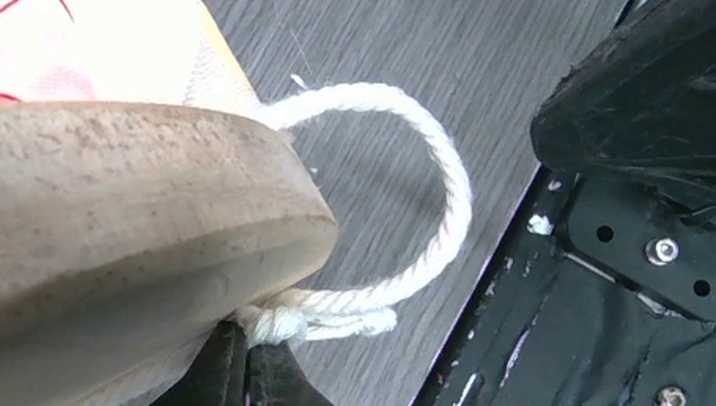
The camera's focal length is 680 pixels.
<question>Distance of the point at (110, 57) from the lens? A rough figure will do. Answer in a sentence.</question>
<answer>Looking through the camera, the point at (110, 57) is about 11cm away.</answer>
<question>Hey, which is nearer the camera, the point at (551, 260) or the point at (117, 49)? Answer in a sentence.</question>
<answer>Depth-wise, of the point at (551, 260) and the point at (117, 49), the nearer is the point at (117, 49).</answer>
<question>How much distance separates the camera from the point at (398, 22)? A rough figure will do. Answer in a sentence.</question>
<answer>Relative to the camera, the point at (398, 22) sits at a depth of 28cm.</answer>
